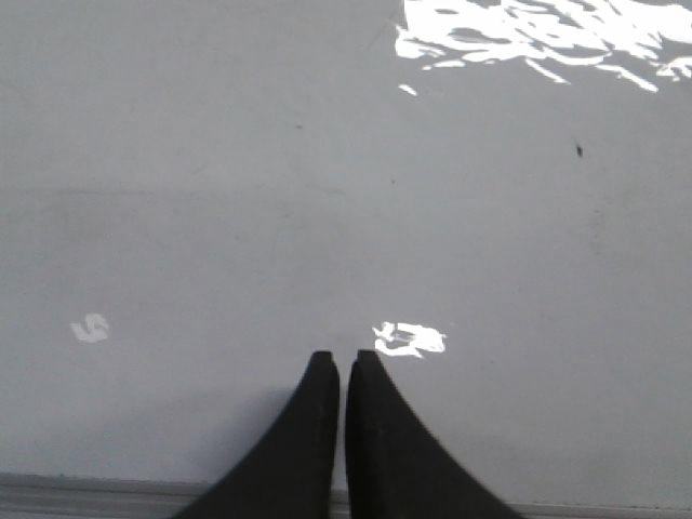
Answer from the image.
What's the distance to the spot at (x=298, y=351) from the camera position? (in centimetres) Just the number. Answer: 14.0
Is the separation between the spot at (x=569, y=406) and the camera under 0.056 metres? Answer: no
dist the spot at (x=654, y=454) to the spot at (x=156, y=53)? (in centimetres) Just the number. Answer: 16.8
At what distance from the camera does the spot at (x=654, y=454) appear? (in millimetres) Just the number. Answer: 139
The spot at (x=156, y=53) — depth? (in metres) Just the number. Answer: 0.145
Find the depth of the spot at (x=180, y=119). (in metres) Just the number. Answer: 0.144
